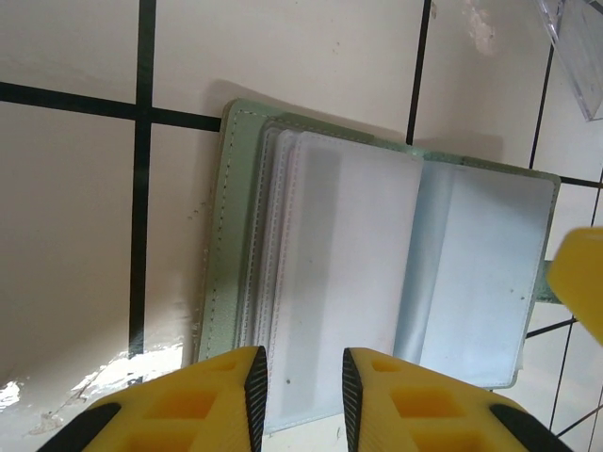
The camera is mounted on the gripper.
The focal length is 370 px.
As the crow flies, the surface at (395, 27) to the surface at (313, 72) is 4.1 centimetres.
Measured from the camera, the surface at (511, 340) is 17.0 centimetres away.
From the viewpoint of this photo, the surface at (33, 156) is 8.4 centimetres away.
